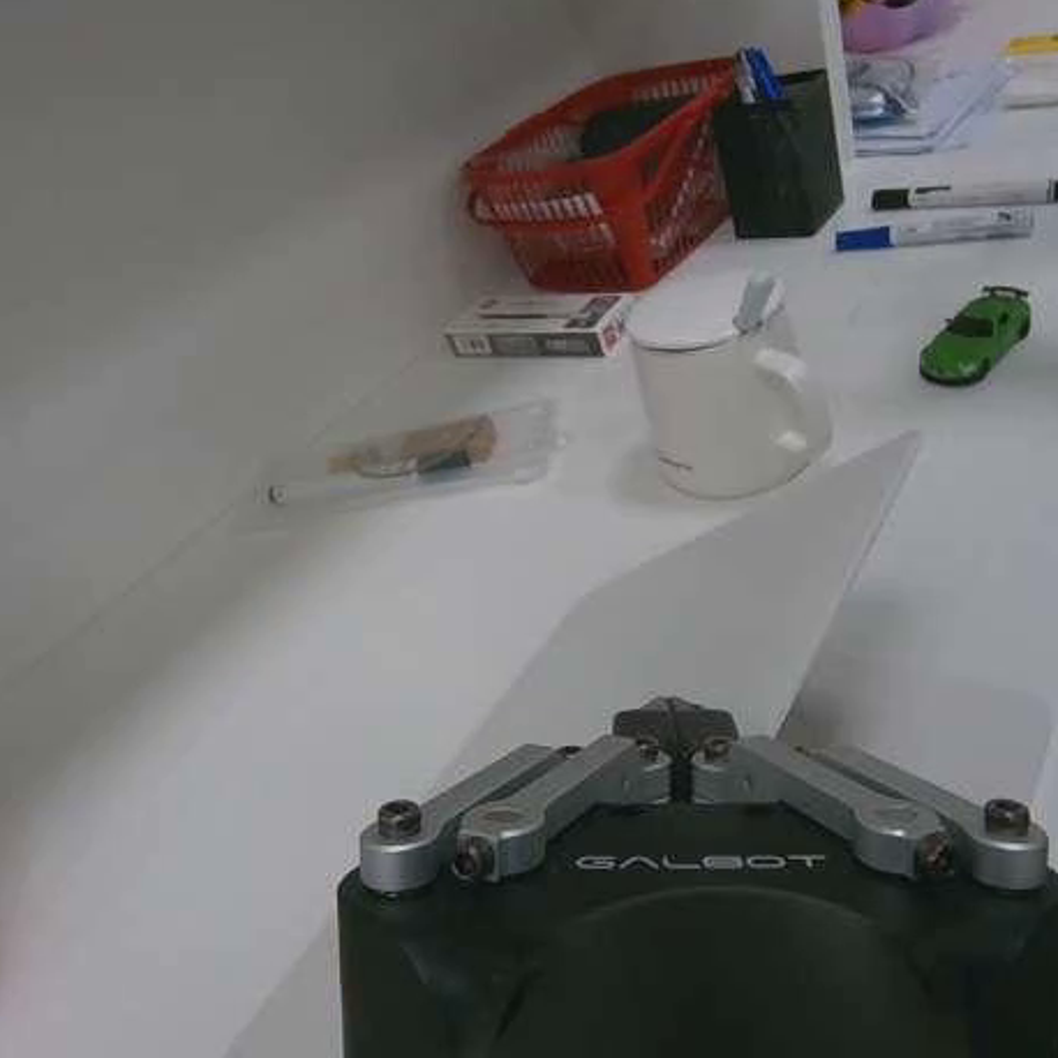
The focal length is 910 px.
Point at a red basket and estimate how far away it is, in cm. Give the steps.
Location: (599, 225)
Opposite edges: (469, 205), (716, 167)
Span in the image = √((716 − 469)² + (205 − 167)²) = 250 px
Physical span ≈ 21.0 cm
Distance = focal length × physical span ÷ span in the image = 910 × 21.0 ÷ 250 = 76.4 cm
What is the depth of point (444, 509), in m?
0.57
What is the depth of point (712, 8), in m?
0.79
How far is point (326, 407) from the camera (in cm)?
69.6
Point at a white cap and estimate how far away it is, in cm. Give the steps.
Location: (691, 313)
Opposite edges: (628, 317), (782, 304)
Span in the image = √((782 − 628)² + (317 − 304)²) = 155 px
Physical span ≈ 8.2 cm
Distance = focal length × physical span ÷ span in the image = 910 × 8.2 ÷ 155 = 48.1 cm
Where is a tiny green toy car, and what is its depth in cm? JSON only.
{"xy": [994, 319], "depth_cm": 52.1}
